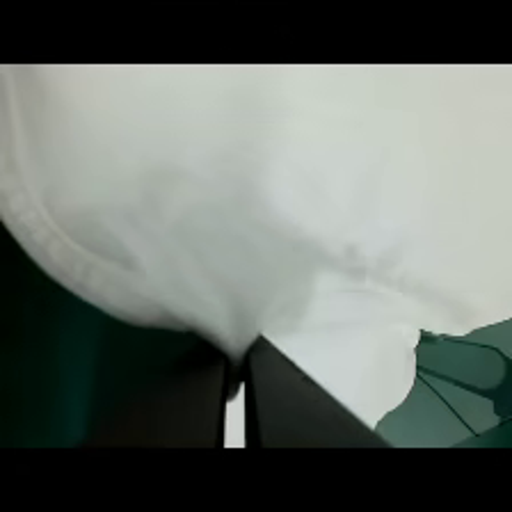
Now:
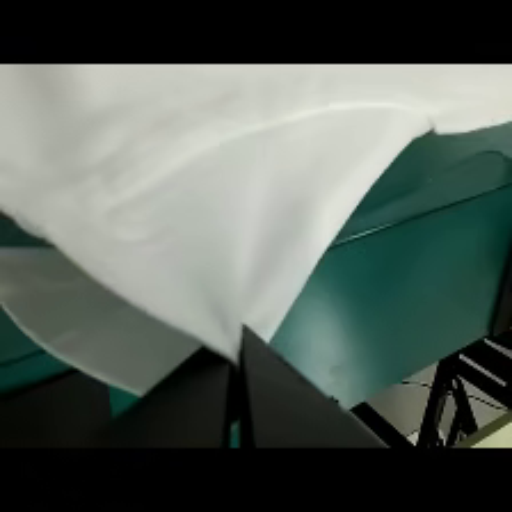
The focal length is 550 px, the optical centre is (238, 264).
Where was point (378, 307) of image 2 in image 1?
out of view
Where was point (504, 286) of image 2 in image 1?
out of view
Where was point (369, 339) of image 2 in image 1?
out of view
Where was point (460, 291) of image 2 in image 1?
out of view
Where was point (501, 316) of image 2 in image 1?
out of view
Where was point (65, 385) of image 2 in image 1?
out of view
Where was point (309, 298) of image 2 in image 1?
out of view
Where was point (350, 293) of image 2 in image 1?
out of view
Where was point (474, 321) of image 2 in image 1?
out of view
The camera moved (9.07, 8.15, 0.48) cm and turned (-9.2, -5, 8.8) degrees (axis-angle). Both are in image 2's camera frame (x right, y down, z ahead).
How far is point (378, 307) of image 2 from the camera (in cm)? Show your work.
In image 1: out of view, so can't triangulate
Depth by eye ≈ 45.5 cm
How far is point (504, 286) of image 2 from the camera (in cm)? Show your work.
In image 1: out of view, so can't triangulate
Depth by eye ≈ 54.9 cm
